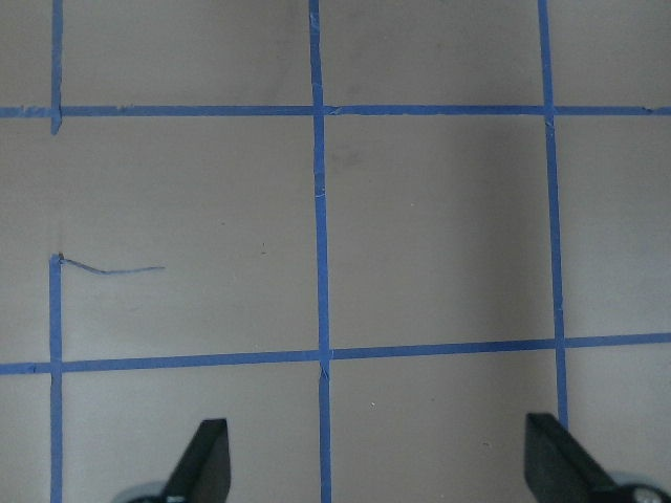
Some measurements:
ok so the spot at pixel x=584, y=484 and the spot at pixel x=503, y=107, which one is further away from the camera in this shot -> spot at pixel x=503, y=107
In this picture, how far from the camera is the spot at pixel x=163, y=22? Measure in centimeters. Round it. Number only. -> 47
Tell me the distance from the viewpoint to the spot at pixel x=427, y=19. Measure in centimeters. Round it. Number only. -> 49
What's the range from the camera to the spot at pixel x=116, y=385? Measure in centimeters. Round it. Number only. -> 45
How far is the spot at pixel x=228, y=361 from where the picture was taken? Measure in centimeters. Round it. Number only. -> 46
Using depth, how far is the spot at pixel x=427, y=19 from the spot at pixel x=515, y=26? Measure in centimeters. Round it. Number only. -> 9
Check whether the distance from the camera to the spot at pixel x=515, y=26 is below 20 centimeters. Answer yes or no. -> no
